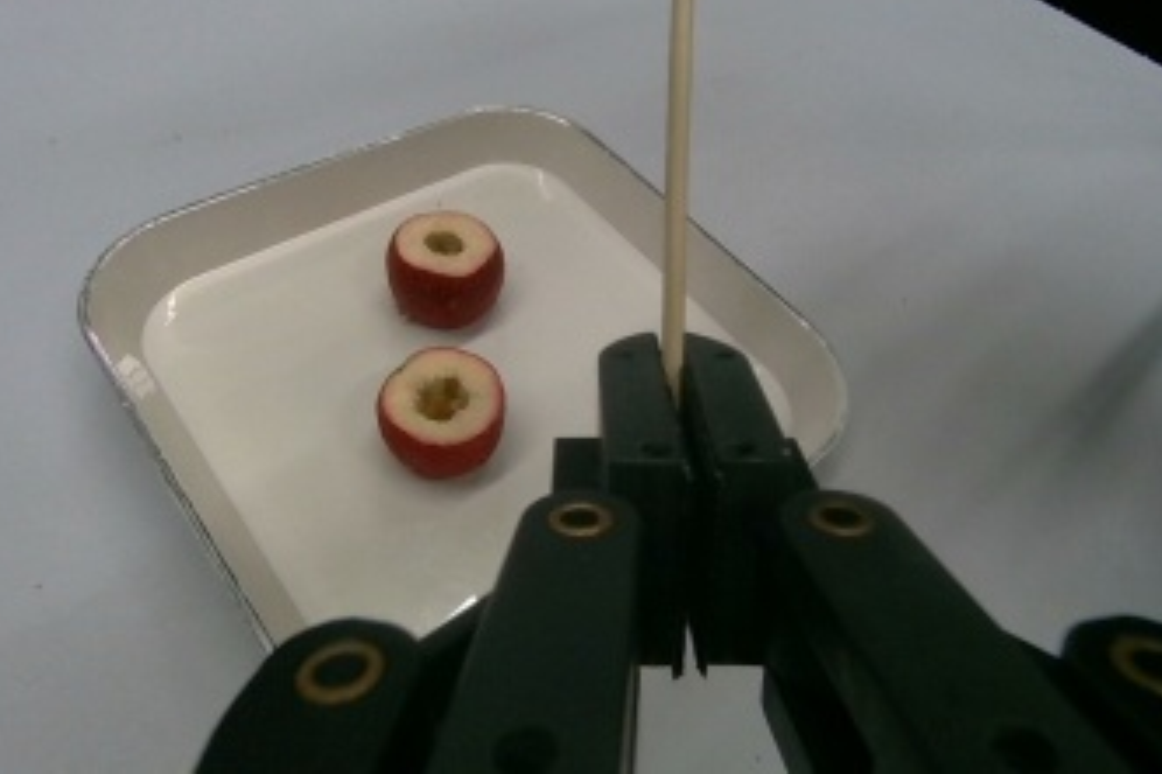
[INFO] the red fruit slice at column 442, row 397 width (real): 29 mm
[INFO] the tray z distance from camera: 196 mm
